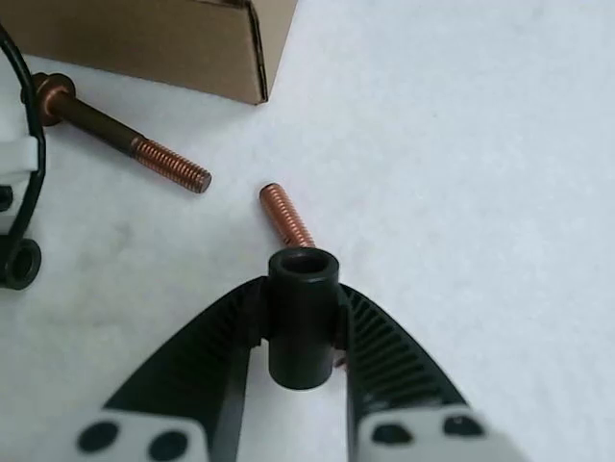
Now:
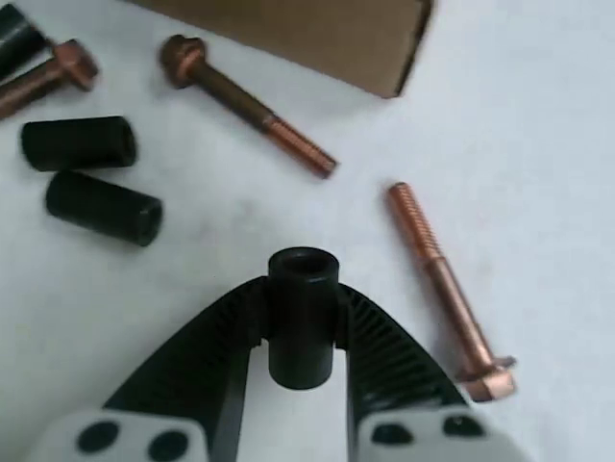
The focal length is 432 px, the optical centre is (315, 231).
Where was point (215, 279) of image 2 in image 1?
[100, 309]
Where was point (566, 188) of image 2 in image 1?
[436, 165]
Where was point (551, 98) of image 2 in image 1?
[413, 82]
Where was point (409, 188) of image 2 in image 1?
[280, 187]
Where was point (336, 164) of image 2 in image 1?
[208, 175]
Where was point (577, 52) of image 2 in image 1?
[434, 33]
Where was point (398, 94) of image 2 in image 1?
[266, 100]
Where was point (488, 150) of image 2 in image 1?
[358, 141]
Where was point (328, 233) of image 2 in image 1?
[209, 245]
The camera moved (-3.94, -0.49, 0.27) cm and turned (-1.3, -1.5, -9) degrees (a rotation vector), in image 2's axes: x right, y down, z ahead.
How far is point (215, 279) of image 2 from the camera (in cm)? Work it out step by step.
Same point in image 1: (100, 309)
Lens distortion: small
Corrected for the turn = (100, 309) rotated by (1.3, 1.5, 9) degrees = (106, 265)
Disparity in x = 106 - 215 = -109 px
Pixels from centre = 106 - 315 = -209 px
Depth = (focal length * move right - pixels from centre * move ahead) / disparity = (432 * (-3.94) - (-209) * 0.27) / (-109) = (-1702.08 - (-56.43)) / (-109) = -1645.65 / (-109) = 15.1 cm
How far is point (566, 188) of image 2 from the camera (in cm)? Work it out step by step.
Same point in image 1: (436, 165)
Lens distortion: small
Corrected for the turn = (436, 165) rotated by (1.3, 1.5, 9) degrees = (458, 175)
Disparity in x = 458 - 566 = -108 px
Pixels from centre = 458 - 315 = 143 px
Depth = (focal length * move right - pixels from centre * move ahead) / disparity = (432 * (-3.94) - 143 * 0.27) / (-108) = (-1702.08 - 38.61) / (-108) = -1740.69 / (-108) = 16.1 cm
